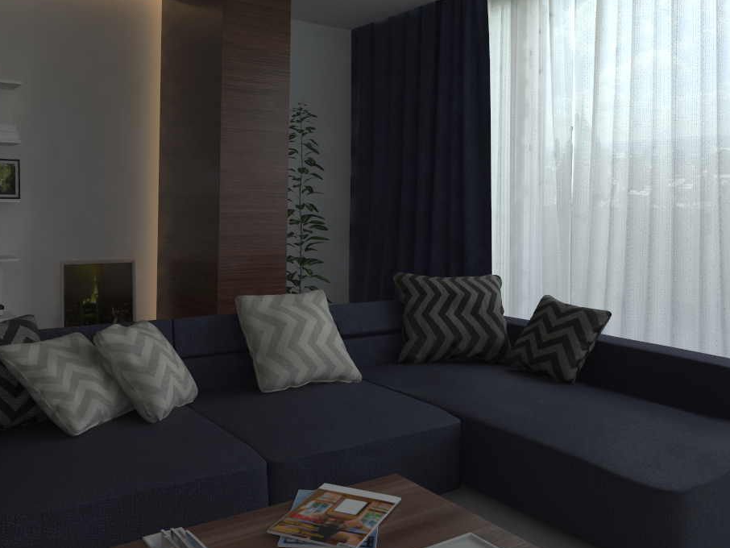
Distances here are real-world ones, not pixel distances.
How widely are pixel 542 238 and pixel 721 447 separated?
1.99 metres

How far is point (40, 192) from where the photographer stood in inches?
182

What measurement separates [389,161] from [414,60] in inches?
31.0

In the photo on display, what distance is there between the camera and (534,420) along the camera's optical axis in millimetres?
2705

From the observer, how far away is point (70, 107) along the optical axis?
15.3 ft

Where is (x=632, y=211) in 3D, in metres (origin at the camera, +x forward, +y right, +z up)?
(3.80, 1.43, 0.34)

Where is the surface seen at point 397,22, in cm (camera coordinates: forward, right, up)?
(526, 25, 191)

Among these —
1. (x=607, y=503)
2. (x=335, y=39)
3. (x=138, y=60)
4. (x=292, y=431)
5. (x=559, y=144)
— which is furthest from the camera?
(x=335, y=39)

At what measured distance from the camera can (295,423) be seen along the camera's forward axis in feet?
8.62

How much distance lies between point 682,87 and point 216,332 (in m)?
2.58

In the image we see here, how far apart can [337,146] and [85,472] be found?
4.04m

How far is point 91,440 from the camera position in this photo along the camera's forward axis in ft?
7.78

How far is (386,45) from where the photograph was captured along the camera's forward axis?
5404mm

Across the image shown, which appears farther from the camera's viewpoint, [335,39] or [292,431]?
[335,39]

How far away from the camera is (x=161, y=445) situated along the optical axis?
7.82 feet

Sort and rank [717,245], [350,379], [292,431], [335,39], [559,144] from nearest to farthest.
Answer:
[292,431], [350,379], [717,245], [559,144], [335,39]

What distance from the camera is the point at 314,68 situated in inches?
220

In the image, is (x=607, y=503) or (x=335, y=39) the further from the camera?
(x=335, y=39)

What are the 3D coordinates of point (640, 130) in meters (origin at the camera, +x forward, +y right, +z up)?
(3.75, 1.47, 0.77)

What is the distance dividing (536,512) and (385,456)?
548 millimetres

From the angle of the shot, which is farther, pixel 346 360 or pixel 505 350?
pixel 505 350

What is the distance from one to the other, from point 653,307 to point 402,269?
1.99 m

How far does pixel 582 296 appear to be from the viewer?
417 cm
